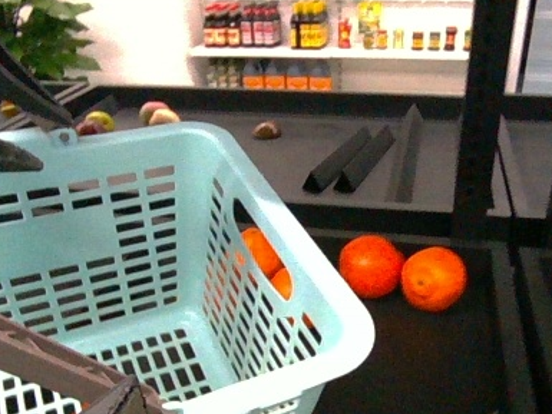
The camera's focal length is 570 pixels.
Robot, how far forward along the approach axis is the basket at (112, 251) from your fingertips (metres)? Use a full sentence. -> In the pointing direction, the distance still to close between the jaws and the basket is 0.353 m.
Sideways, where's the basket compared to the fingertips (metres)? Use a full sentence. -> The arm's lateral step to align the jaws with the basket is 0.190 m to the left.
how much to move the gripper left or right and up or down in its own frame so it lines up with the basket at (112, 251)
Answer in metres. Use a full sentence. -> To center the basket at (112, 251) on the tool axis, the gripper moves 0.190 m to the left and 0.168 m down.
